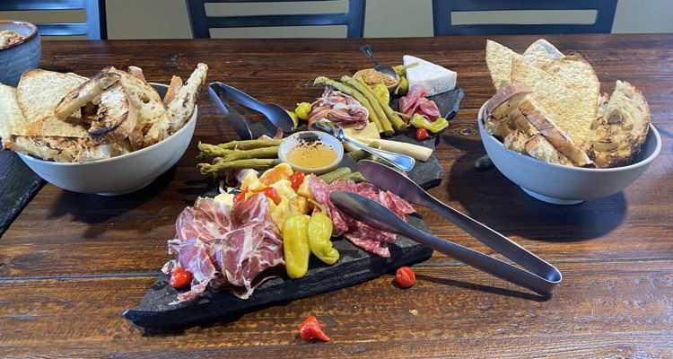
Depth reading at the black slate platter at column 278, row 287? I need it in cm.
About 63.9cm

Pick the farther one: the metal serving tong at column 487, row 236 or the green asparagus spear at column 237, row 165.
The green asparagus spear

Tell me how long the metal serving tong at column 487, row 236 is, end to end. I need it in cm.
About 24.0cm

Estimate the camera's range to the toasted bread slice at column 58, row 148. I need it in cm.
About 68.4cm

